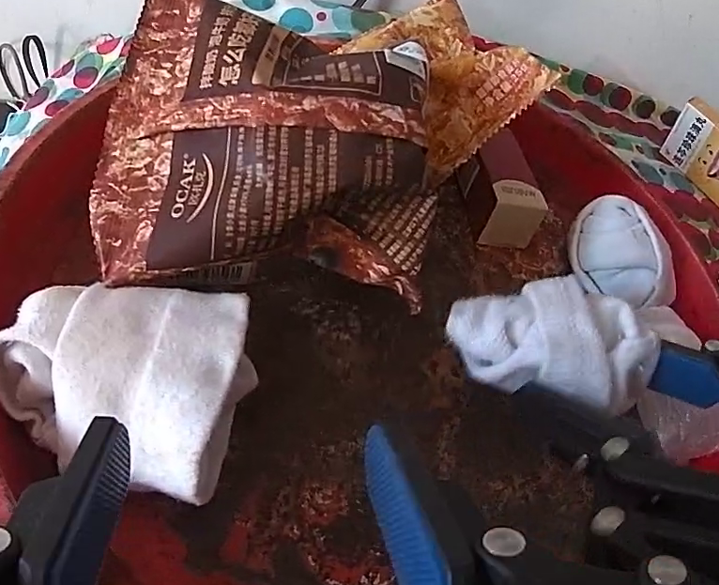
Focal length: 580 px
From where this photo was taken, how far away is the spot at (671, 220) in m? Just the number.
0.272
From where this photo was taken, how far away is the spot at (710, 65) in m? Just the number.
0.403
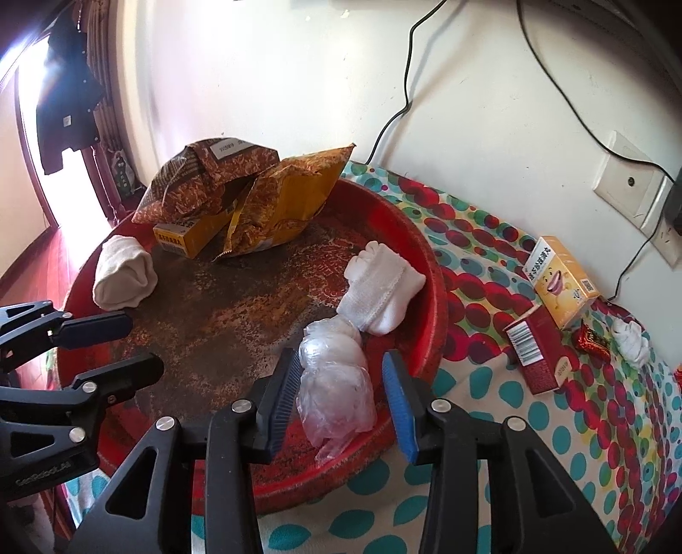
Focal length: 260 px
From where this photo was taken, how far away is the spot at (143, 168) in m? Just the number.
1.241
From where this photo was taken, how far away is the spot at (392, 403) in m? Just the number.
0.093
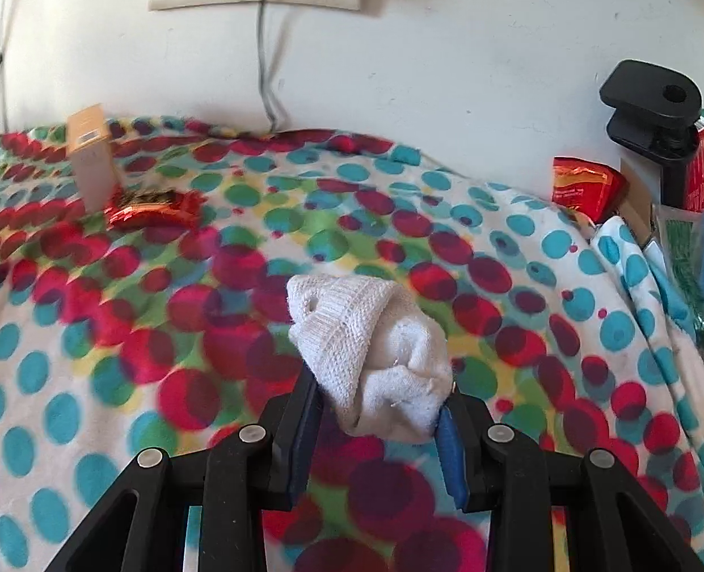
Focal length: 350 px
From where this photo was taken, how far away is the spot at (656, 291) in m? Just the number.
0.165
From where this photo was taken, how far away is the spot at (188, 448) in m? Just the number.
0.114
